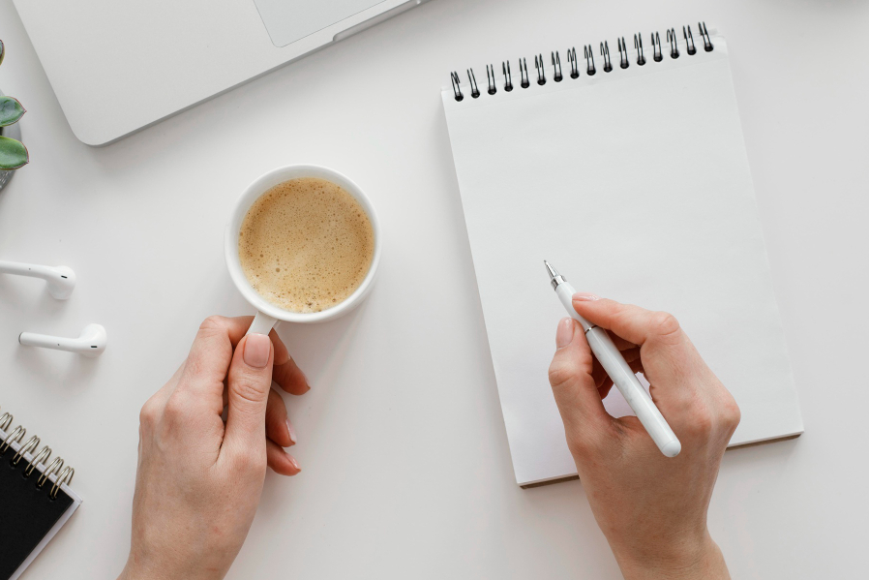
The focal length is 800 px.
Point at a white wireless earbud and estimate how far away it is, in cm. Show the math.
Pixel: (74, 345)
Endpoints: (19, 341), (105, 341)
Size in the image = 105 - 19 = 86 px
Actual size: about 4.4 cm
Depth = focal length * actual size / size in the image = 800 * 4.4 / 86 = 40.9 cm
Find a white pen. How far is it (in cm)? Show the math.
Pixel: (619, 372)
Endpoints: (544, 261), (675, 455)
Size in the image = sqrt((675 - 544)^2 + (455 - 261)^2) = 234 px
Actual size: about 9.7 cm
Depth = focal length * actual size / size in the image = 800 * 9.7 / 234 = 33.2 cm
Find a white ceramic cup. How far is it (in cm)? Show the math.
Pixel: (234, 260)
Endpoints: (269, 332), (308, 166)
Size in the image = sqrt((308 - 269)^2 + (332 - 166)^2) = 171 px
Actual size: about 7.9 cm
Depth = focal length * actual size / size in the image = 800 * 7.9 / 171 = 37.0 cm
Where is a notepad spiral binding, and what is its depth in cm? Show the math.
Pixel: (587, 61)
Endpoints: (454, 88), (709, 36)
Size in the image = sqrt((709 - 454)^2 + (88 - 36)^2) = 260 px
Actual size: about 13.0 cm
Depth = focal length * actual size / size in the image = 800 * 13.0 / 260 = 40.0 cm
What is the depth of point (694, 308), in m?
0.393
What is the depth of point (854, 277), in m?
0.400
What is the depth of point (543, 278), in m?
0.395
